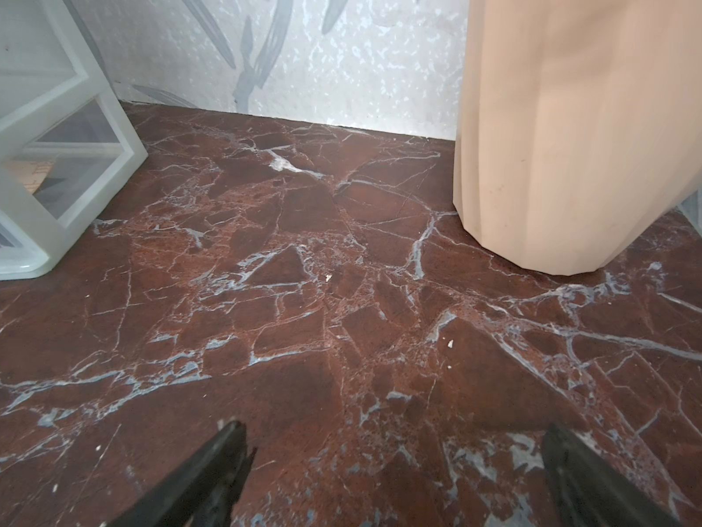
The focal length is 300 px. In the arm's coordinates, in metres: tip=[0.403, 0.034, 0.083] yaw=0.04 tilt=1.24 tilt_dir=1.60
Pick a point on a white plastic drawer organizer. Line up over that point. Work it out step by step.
White plastic drawer organizer: pixel (63, 152)
Where the gripper would land: (385, 485)
Gap right in the image ≈ -0.346 m
Gap up in the image ≈ 0.262 m
Image right, in the arm's axes = (cos(yaw), sin(yaw)) = (cos(0.04), sin(0.04)) = (0.999, 0.040)
Image up, in the arm's axes = (-sin(yaw), cos(yaw)) = (-0.040, 0.999)
Move = gap right × image right + gap up × image up = -0.346 × (0.999, 0.040) + 0.262 × (-0.040, 0.999) = (-0.356, 0.248) m
Goal = tip + move = (0.403, 0.034) + (-0.356, 0.248) = (0.047, 0.282) m
Length of the move = √((-0.356)² + 0.248²) = 0.434 m
Already lined up (within 0.02 m)? 0.434 ≥ 0.02, so no
